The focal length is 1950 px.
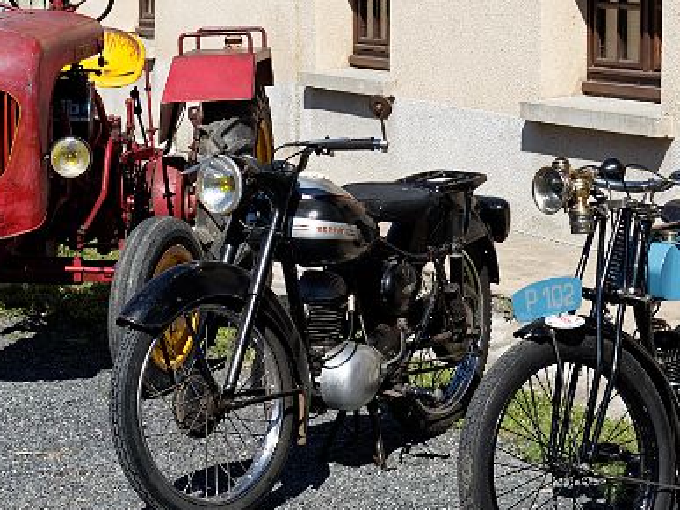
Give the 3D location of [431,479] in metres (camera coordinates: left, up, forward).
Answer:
(-0.31, -0.75, 6.53)

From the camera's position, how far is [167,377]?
5.97 meters

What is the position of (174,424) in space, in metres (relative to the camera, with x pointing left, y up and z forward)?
(0.54, -0.56, 6.41)

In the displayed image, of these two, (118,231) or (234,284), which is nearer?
(234,284)

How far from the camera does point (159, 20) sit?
1641 cm

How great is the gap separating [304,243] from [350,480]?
86 centimetres

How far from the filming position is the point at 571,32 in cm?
1120

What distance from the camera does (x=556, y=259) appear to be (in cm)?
1054

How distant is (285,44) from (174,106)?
4433 millimetres

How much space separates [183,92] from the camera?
9442mm

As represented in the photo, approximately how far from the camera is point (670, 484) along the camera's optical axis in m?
5.30

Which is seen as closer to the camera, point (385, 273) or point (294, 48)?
point (385, 273)

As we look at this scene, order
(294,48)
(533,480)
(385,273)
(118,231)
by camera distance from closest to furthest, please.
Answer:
(533,480)
(385,273)
(118,231)
(294,48)

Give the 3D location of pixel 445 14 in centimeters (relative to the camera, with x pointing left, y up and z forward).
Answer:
(-65, 148, 1202)

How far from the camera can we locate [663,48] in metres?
10.1

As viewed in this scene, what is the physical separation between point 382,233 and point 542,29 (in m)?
4.62

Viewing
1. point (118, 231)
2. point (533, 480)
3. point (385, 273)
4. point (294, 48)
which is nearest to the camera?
point (533, 480)

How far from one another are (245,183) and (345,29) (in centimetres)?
803

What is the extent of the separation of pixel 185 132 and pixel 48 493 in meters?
9.56

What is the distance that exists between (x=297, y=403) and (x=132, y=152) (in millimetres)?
2862

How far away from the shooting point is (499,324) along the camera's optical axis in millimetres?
8950

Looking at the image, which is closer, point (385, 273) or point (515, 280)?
point (385, 273)

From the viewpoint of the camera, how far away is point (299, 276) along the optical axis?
255 inches
